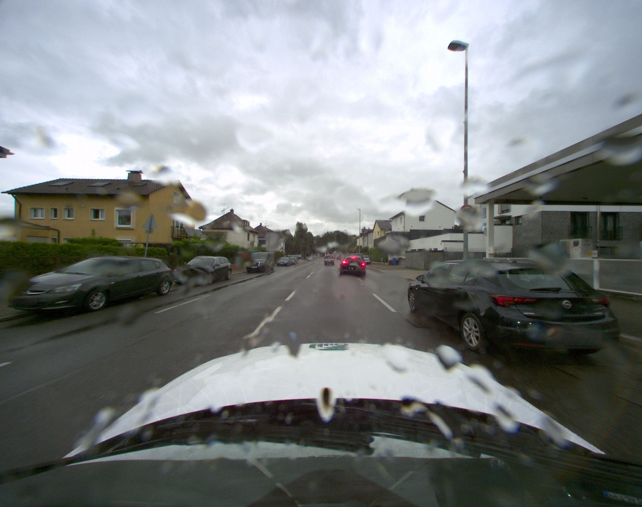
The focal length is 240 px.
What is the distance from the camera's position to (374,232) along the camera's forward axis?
7369cm

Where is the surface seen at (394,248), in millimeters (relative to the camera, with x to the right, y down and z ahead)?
(10113, -479, 34974)

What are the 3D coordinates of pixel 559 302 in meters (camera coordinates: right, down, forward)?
(2.90, 0.61, 2.98)

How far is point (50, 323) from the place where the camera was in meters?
5.72

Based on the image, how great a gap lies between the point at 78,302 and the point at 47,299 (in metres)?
0.56

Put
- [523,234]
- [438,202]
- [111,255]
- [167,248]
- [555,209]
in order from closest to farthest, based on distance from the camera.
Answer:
[111,255] → [167,248] → [555,209] → [523,234] → [438,202]

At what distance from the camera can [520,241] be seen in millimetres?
21125

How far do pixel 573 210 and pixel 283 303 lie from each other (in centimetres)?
2411

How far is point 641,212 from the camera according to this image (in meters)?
18.8

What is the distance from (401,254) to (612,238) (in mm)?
19877

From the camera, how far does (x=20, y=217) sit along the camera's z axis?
73.6 feet

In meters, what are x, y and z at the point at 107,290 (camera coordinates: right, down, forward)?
(-6.39, 1.10, 7.03)

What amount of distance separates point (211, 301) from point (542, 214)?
79.3 feet

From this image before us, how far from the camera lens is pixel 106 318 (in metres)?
6.01

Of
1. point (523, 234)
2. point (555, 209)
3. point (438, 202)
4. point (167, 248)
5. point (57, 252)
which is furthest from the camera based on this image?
point (438, 202)

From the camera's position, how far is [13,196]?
21721mm

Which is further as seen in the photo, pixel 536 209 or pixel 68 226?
pixel 68 226

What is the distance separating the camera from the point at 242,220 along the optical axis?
1907 inches

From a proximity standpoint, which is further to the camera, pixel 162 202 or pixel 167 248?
pixel 162 202

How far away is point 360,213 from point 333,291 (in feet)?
120

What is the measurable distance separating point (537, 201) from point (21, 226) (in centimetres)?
4171

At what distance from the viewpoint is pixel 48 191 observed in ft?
73.3

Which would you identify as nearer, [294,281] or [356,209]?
[294,281]
